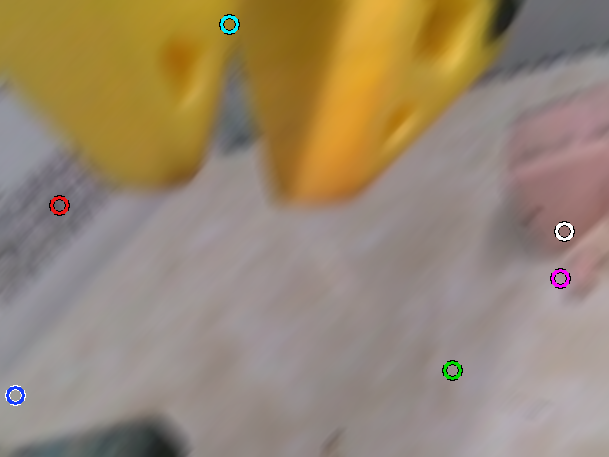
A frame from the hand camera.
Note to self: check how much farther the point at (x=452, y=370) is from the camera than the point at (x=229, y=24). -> 285 millimeters.
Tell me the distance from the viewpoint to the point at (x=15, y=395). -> 611 millimeters.
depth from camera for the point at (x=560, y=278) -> 378 millimeters.
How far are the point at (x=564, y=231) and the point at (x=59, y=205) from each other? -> 501 millimeters.
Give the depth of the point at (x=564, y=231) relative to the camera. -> 380 millimeters.
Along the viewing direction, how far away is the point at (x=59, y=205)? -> 733 millimeters.
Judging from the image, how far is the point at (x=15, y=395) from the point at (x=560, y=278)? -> 438 millimeters.
